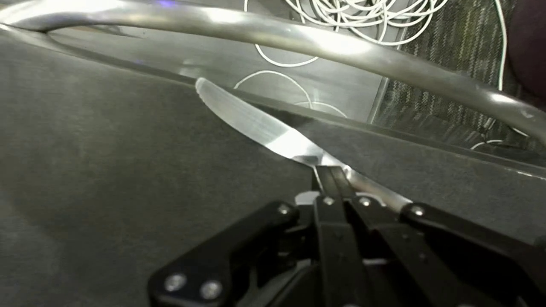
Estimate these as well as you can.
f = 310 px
[INFO] the table knife at x=256, y=121 depth estimate (centimeters): 19
[INFO] estimated depth of the spot at pixel x=251, y=119 (centimeters): 19
[INFO] the spot at pixel x=106, y=243 distance from the spot at pixel x=460, y=169 (centimeters): 24
[INFO] lens-to-spot at pixel x=106, y=243 distance (centimeters): 21
[INFO] far object the spot at pixel x=99, y=224 vs the spot at pixel x=460, y=220: spot at pixel x=99, y=224
[INFO] the spot at pixel x=460, y=169 camera depth (centimeters): 20
[INFO] the spot at pixel x=54, y=119 depth (centimeters): 18
[INFO] real distance the spot at pixel x=190, y=288 to the table knife at x=256, y=121 (centimeters): 12
